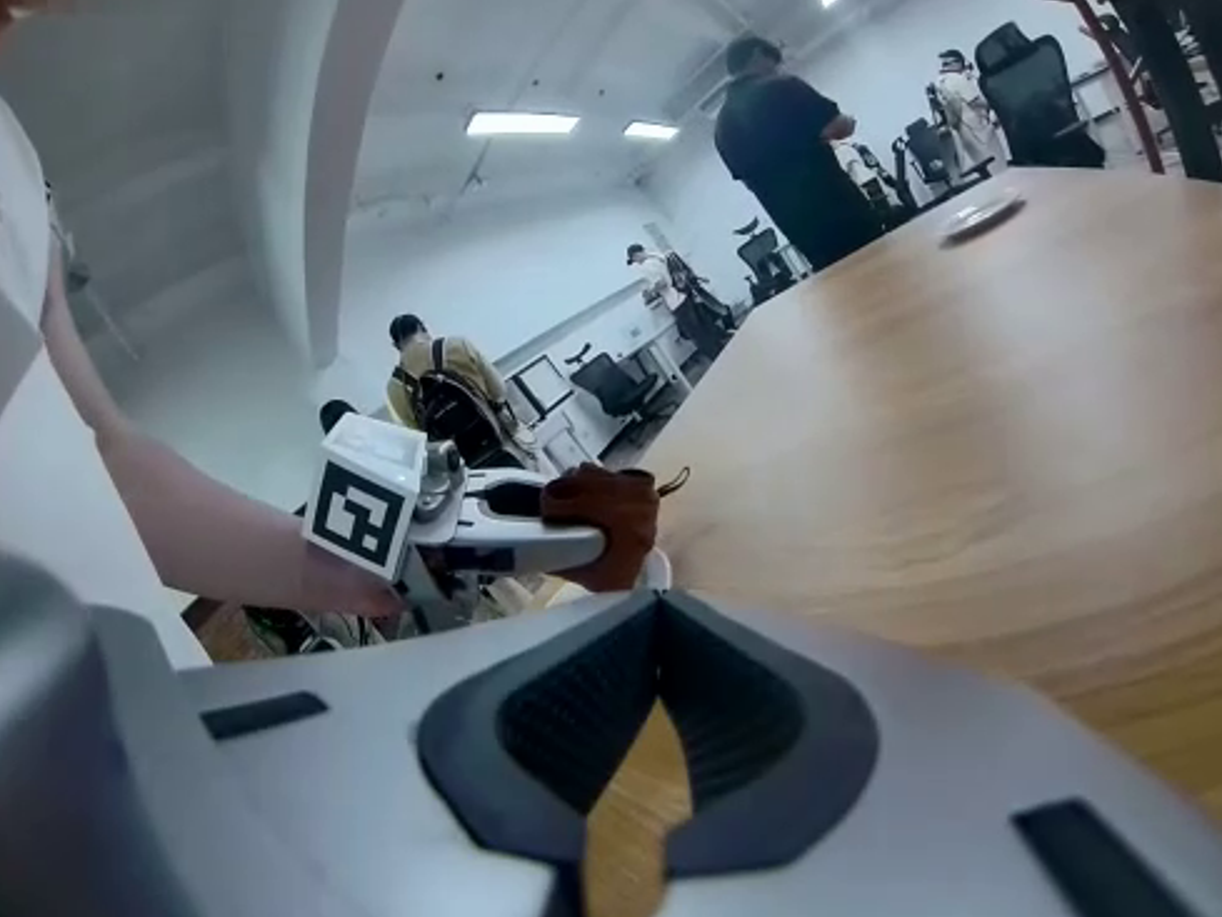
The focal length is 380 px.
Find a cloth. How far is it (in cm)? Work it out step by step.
Position in the image: (613, 518)
Edges: (543, 521), (654, 534)
Span in pixels = sqrt((654 - 543)^2 + (534 - 521)^2) = 112 px
Actual span: about 7.6 cm
Distance = focal length * actual span / span in pixels = 380 * 7.6 / 112 = 25.8 cm
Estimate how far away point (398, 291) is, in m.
2.745
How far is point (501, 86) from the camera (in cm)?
240.0
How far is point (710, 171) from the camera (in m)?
5.052
